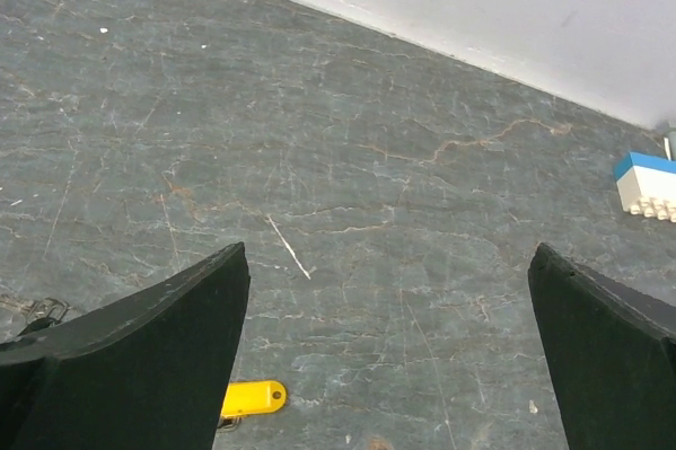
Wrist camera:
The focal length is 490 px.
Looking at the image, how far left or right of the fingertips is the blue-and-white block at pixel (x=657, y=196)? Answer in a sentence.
The left-right offset of the blue-and-white block at pixel (x=657, y=196) with respect to the end effector is 26.9 cm right.
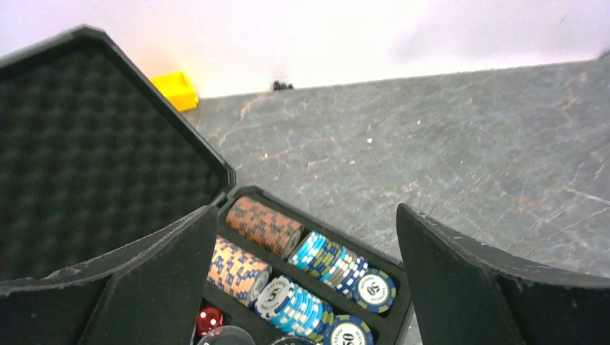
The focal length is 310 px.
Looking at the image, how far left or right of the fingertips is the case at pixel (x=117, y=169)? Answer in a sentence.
The left-right offset of the case at pixel (x=117, y=169) with respect to the end effector is 18.3 cm left.
